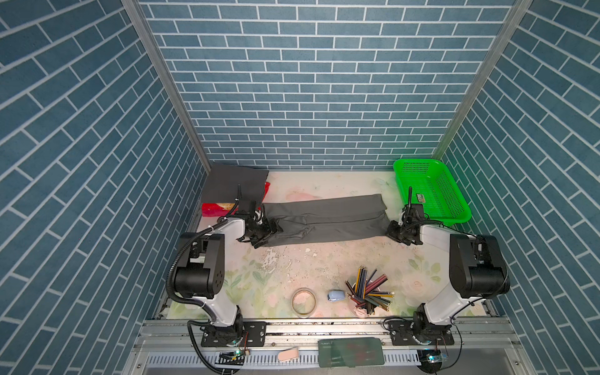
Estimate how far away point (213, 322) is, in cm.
60.8
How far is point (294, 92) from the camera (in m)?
0.94
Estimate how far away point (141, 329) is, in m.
0.77
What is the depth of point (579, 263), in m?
0.57
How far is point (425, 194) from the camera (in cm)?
113.9
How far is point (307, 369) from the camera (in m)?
0.70
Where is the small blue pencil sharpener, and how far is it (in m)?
(332, 296), 0.796 m
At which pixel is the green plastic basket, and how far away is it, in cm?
(432, 187), 116.4 cm
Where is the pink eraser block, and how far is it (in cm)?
(293, 353), 70.4 cm
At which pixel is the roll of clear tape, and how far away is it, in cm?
(303, 300), 82.5 cm
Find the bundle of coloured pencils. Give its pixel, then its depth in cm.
(365, 294), 75.8 cm
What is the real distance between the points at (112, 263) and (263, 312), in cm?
47.6
